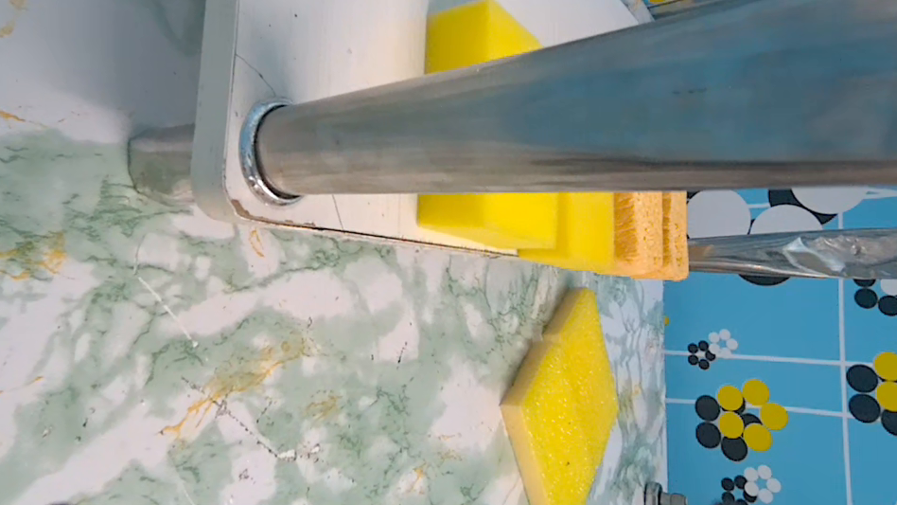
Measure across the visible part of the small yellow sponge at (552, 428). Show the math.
True span ≈ 15.9 cm
Opposite edges: (528, 497), (596, 308)
Span in the image = √((596 - 528)² + (497 - 308)²) = 201 px
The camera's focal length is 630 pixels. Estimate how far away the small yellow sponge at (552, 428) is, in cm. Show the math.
Depth = focal length · true span / span in the image = 630 · 15.9 / 201 = 49.8 cm
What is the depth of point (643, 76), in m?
0.122
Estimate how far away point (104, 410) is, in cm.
21.1
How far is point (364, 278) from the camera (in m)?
0.324
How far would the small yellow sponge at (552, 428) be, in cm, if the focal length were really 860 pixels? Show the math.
Depth = focal length · true span / span in the image = 860 · 15.9 / 201 = 68.0 cm
